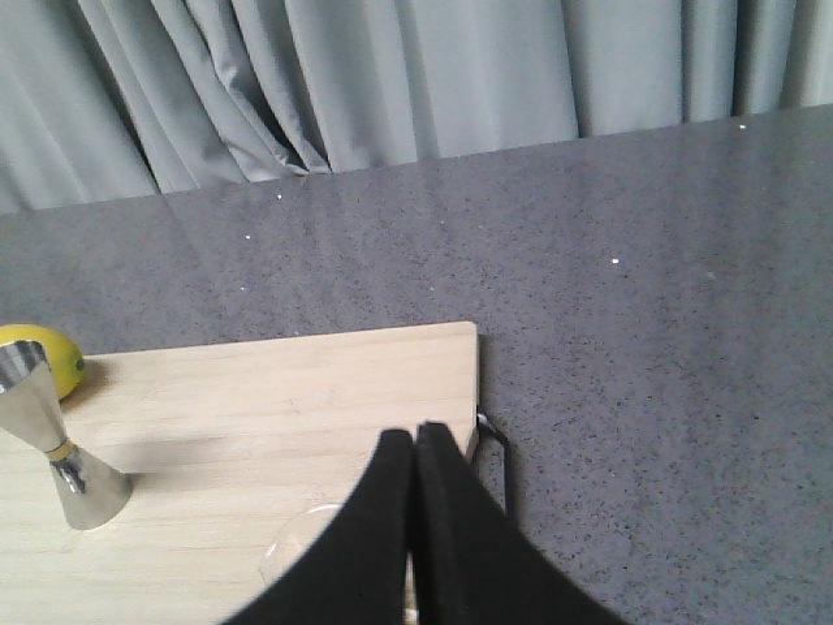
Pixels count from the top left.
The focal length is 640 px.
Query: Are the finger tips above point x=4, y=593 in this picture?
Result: yes
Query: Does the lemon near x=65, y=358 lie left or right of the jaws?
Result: left
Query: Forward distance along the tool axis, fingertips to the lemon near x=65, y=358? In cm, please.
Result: approx. 33 cm
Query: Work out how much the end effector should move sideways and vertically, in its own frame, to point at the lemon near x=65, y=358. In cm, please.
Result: left 26 cm and down 14 cm
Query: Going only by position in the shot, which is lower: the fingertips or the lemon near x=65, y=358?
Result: the fingertips
